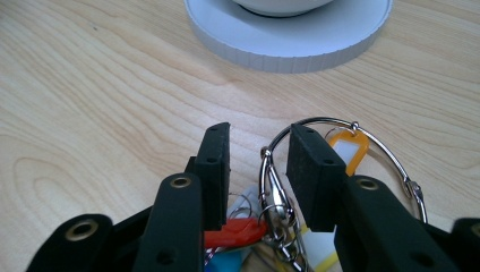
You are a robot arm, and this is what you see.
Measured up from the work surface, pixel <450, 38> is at 0.0 cm.
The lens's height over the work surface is 13.4 cm.
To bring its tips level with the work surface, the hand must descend 3.2 cm.
